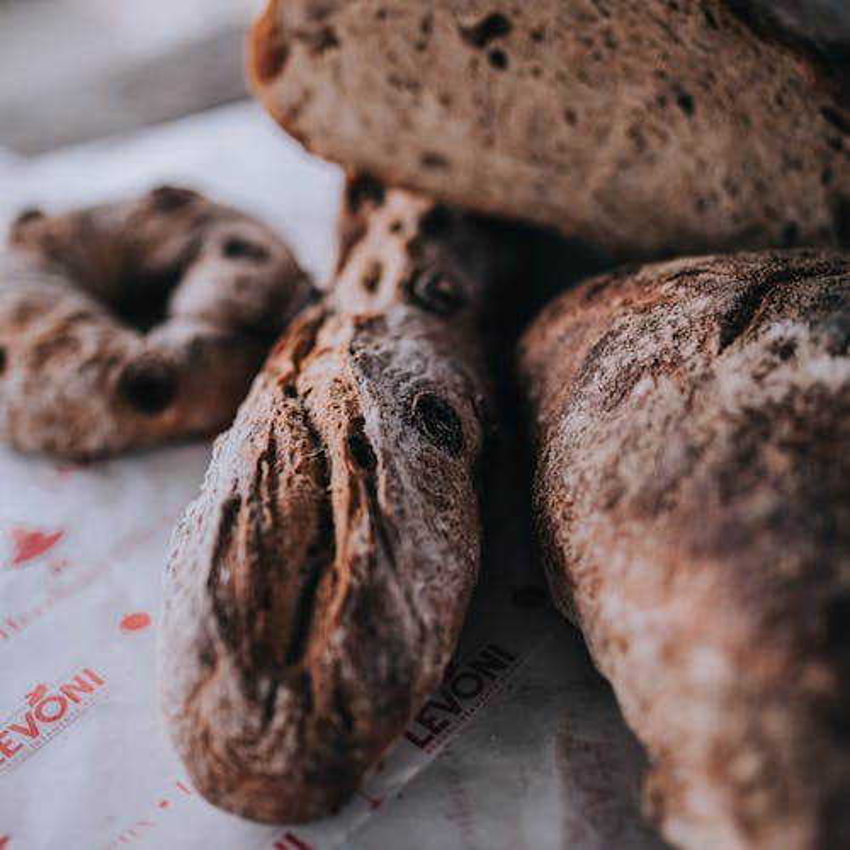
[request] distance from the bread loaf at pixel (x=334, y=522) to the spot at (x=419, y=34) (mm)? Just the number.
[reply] 172
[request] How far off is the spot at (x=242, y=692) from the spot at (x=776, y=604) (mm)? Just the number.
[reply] 117
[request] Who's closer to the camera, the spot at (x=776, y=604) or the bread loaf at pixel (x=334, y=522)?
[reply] spot at (x=776, y=604)
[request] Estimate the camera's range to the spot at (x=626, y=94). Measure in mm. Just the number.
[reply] 412
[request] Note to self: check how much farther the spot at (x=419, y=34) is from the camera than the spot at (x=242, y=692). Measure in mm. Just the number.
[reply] 118
